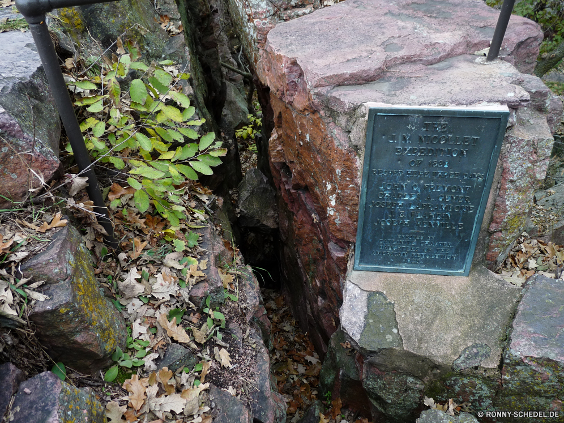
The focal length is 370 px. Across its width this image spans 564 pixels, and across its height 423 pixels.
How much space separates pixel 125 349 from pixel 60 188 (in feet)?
3.75

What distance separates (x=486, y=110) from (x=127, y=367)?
282 centimetres

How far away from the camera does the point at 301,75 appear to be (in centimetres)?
324

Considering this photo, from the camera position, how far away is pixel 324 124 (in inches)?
116

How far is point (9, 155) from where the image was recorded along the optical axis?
2.11m

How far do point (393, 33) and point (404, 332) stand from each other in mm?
2629

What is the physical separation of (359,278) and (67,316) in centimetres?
206

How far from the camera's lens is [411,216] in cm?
283

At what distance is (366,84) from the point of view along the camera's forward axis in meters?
2.94

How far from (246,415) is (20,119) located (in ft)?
7.55

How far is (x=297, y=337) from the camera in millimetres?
5591

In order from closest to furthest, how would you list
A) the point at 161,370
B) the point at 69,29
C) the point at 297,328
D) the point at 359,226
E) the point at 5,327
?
the point at 5,327, the point at 161,370, the point at 359,226, the point at 69,29, the point at 297,328

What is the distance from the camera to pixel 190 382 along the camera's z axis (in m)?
2.45

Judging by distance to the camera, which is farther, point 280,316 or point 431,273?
point 280,316

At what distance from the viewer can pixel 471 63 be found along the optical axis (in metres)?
3.09

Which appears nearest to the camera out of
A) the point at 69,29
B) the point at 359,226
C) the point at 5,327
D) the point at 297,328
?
the point at 5,327

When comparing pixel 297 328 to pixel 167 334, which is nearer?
pixel 167 334

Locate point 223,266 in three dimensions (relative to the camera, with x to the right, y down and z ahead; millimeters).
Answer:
(-528, 505, 3385)

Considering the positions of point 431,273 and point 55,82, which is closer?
point 55,82

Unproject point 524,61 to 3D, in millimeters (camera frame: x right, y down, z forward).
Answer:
(2227, -1377, 3409)

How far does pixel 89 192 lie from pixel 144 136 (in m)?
0.56

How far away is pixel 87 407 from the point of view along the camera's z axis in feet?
6.23

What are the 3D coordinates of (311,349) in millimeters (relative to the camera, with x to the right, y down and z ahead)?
(417, 1975, 5314)
